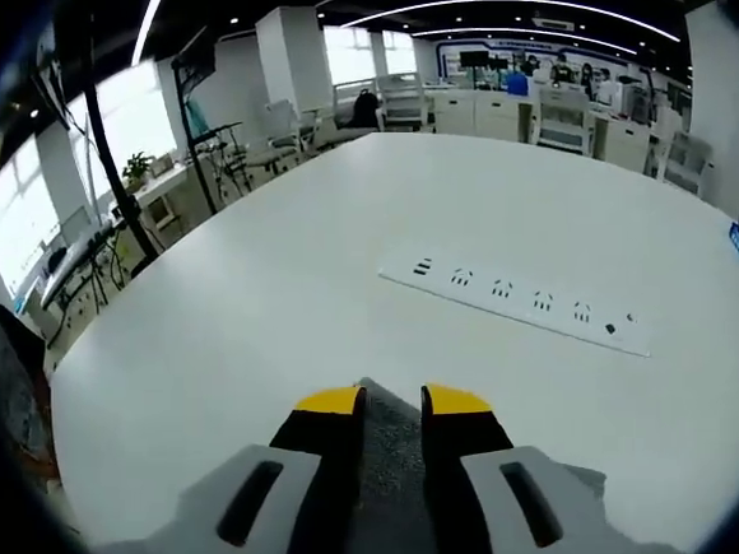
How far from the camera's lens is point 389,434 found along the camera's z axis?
0.156 metres

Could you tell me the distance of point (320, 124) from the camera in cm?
268.1

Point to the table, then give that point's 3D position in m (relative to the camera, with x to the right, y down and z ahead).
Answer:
(218, 326), at (-0.168, 0.056, 0.263)

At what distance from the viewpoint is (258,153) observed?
8.790 ft

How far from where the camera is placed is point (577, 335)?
17.7cm

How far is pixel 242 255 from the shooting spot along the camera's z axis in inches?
14.47

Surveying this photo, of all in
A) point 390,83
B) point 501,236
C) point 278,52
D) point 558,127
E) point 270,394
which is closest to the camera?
point 270,394

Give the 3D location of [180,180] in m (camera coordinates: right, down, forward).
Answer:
(-1.358, -0.667, 1.483)

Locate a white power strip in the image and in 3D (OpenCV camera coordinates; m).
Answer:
[514,303], at (0.131, 0.025, 0.220)

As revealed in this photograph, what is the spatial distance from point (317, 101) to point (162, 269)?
415.7 centimetres

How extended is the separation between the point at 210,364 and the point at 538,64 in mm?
6187

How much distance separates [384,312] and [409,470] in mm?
140

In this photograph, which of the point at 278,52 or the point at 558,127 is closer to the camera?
the point at 558,127

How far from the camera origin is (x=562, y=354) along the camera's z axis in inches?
6.70

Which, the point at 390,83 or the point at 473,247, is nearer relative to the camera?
the point at 473,247

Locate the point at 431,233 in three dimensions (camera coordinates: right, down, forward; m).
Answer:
(0.076, -0.054, 0.325)

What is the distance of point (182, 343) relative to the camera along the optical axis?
0.823 ft

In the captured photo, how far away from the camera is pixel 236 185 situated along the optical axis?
2.699m

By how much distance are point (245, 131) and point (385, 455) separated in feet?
15.799
